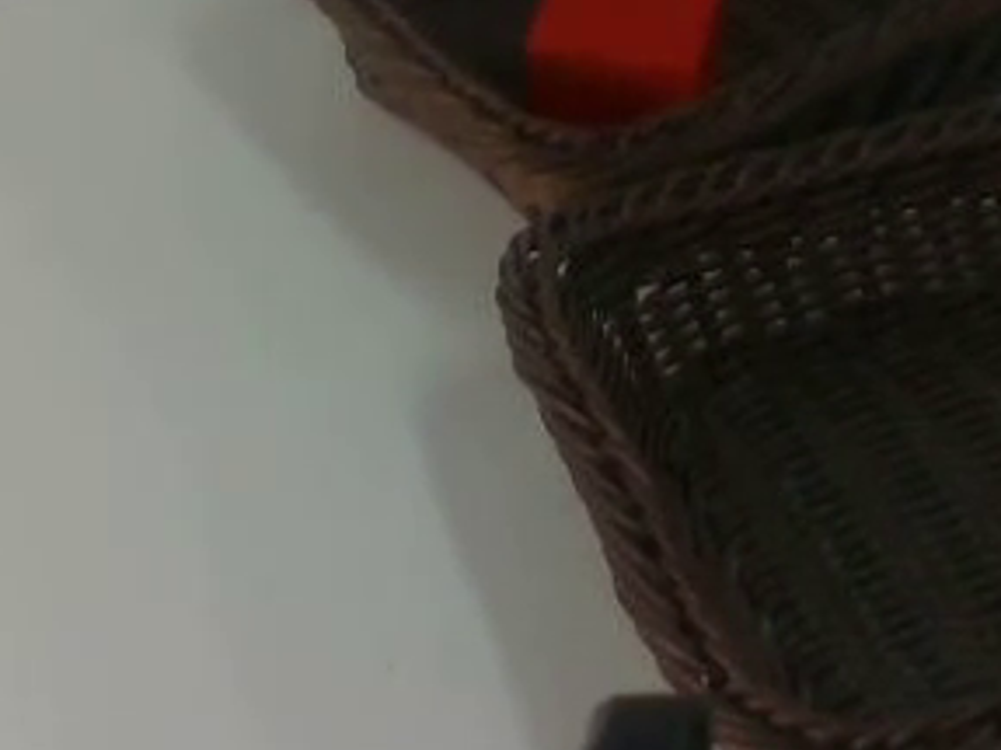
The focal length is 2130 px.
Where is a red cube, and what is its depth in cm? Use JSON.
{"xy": [622, 36], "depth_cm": 60.2}
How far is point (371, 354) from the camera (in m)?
0.602
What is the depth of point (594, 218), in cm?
54.8
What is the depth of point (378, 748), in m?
0.502
